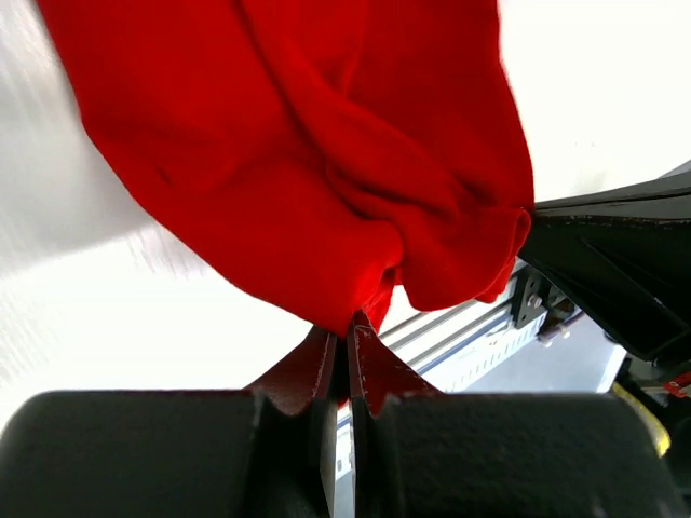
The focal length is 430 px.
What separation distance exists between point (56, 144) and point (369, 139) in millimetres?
108

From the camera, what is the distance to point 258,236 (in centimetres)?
13.5

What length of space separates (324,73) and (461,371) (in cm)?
31.3

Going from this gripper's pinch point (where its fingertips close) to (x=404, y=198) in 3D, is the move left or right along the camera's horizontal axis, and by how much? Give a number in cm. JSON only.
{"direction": "right", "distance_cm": 2.9}

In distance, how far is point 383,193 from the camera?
0.537 feet

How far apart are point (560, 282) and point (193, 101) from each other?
164mm

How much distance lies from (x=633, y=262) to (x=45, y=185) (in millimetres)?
214

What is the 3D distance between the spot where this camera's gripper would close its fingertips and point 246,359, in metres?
0.103

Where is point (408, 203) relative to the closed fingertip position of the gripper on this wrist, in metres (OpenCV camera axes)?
(0.030, -0.043, 0.016)

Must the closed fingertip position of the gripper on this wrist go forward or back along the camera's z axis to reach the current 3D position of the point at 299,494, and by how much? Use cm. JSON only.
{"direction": "back", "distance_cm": 9.4}

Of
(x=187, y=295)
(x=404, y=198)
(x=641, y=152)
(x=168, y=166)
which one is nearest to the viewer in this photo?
(x=168, y=166)

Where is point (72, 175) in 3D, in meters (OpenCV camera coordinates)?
(-0.091, -0.033, 0.148)

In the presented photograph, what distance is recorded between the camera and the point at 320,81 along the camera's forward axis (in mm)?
157

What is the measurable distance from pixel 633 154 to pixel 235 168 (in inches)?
17.05

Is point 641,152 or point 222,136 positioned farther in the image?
point 641,152

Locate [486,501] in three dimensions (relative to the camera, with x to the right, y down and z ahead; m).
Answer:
(0.010, 0.016, 0.028)

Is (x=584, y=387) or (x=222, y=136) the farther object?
(x=584, y=387)

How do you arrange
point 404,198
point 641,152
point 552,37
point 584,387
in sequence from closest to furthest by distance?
1. point 404,198
2. point 552,37
3. point 641,152
4. point 584,387

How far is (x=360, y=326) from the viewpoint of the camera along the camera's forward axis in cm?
11.8

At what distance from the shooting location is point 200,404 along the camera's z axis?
3.3cm

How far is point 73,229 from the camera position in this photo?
15.6cm

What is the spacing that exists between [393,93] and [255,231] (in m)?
0.086

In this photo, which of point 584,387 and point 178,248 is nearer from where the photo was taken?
point 178,248

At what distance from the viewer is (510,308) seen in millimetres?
399

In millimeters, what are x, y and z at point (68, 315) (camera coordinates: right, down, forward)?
(-106, 18, 169)

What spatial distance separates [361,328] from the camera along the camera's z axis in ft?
0.382

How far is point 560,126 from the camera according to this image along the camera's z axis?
31.3 cm
